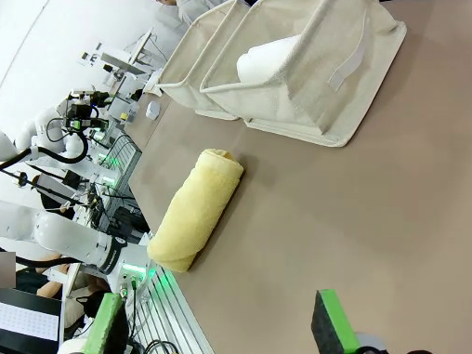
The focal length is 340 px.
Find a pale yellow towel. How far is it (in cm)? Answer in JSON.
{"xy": [192, 210], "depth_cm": 54.3}
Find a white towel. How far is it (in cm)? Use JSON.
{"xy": [267, 59], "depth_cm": 48.1}
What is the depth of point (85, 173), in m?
1.989
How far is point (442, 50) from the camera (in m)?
0.315
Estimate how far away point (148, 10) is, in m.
4.024
